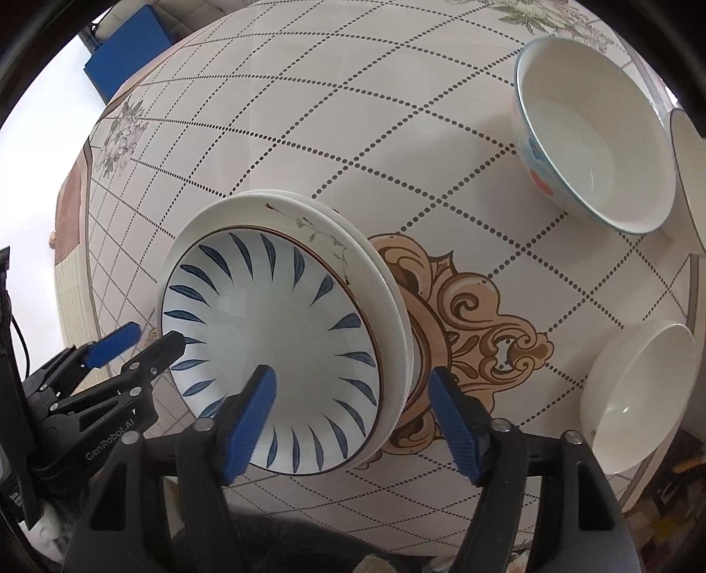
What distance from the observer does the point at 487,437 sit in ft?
0.226

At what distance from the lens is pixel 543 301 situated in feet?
0.484

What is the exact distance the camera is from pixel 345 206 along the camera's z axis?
0.569ft

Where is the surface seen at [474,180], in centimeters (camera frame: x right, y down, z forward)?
(7.8, -7.5, 14.8)

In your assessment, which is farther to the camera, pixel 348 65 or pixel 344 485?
pixel 344 485

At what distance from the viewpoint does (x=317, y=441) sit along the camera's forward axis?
177 mm

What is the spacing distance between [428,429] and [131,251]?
1.221 ft

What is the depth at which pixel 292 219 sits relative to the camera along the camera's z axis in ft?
0.456

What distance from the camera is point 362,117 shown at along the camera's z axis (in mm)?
158

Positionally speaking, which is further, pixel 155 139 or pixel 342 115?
pixel 155 139

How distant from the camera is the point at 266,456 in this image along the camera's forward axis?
0.184m

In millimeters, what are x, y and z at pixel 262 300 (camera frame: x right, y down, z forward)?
(-59, 1, 177)

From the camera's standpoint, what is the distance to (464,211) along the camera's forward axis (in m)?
0.153

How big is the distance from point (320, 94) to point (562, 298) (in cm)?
22.7

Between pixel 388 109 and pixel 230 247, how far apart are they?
143 millimetres

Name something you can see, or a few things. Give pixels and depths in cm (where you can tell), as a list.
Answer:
- blue board (128,49)
- spotted bowl (591,146)
- small white bowl (640,397)
- blue-leaf plate (274,348): 18.4 cm

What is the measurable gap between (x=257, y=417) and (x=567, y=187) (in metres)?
0.157

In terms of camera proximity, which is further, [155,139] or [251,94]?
[155,139]
